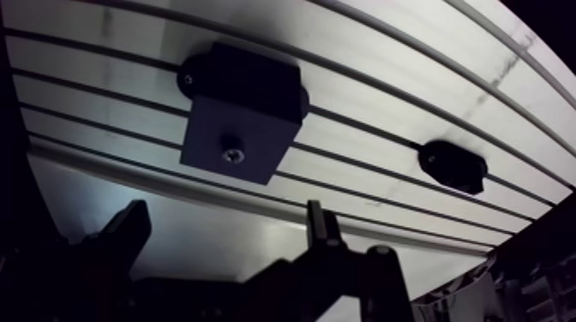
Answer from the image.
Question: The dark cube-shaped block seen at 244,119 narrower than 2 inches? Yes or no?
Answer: no

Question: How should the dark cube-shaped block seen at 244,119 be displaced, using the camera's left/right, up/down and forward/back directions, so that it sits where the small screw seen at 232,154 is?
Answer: 0.4 inches left, then 0.9 inches down, then 0.7 inches forward

